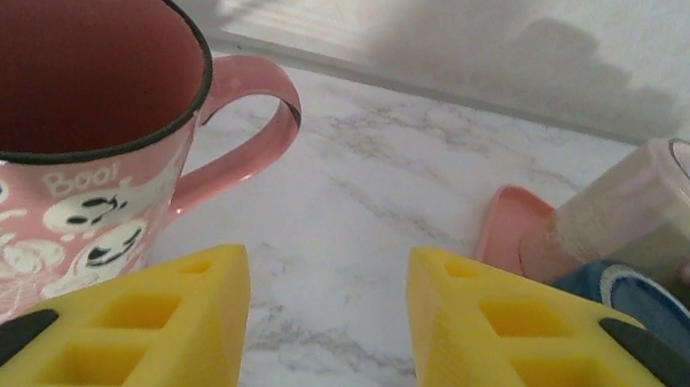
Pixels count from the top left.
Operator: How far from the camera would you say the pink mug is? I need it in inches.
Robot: Around 3.7 inches.
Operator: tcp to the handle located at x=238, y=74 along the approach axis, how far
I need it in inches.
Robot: That'd be 2.8 inches.
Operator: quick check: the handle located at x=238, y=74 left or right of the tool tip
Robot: It's left for the handle located at x=238, y=74.
